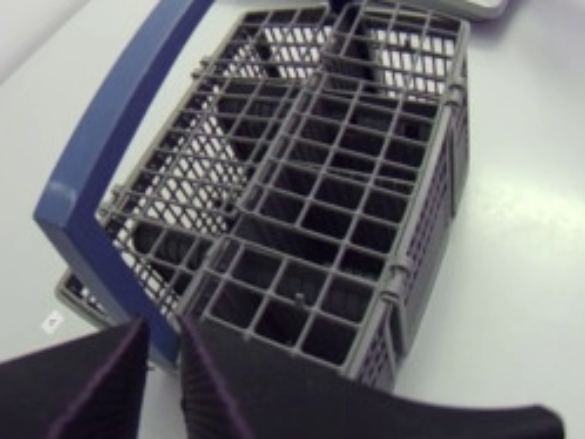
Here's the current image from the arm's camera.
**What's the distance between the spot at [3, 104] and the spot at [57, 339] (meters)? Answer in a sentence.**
That's roughly 0.370 metres.

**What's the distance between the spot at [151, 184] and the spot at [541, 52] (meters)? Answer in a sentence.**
That's roughly 0.341 metres.

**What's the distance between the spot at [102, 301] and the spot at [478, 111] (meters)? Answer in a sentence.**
That's roughly 0.318 metres.

